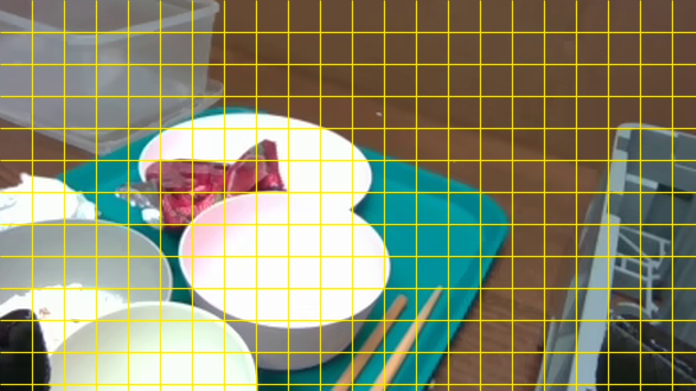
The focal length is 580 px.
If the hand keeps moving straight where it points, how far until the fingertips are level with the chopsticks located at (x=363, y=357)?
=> Roughly 7 inches.
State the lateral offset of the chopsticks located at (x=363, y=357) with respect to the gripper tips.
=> About 1 inch right, I think.
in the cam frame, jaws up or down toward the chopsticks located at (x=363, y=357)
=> It's down.
